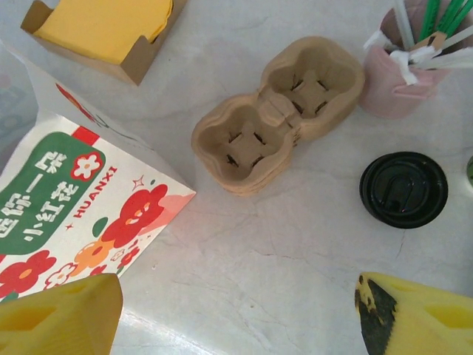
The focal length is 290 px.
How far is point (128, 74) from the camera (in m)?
0.444
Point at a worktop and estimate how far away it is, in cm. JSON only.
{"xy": [281, 244], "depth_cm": 38.5}
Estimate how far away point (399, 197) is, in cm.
35.0
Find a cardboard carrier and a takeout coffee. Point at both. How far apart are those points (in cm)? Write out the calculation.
Cardboard carrier: pixel (277, 115), depth ≈ 33.5 cm
Takeout coffee: pixel (403, 189), depth ≈ 35.0 cm
Gap across the image ≈ 17.9 cm
Depth gap = 35.0 - 33.5 = 1.5 cm
Total distance = √(gap across the image² + depth gap²) = √(17.9² + 1.5²) = 18.0 cm
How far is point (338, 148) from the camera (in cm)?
40.1
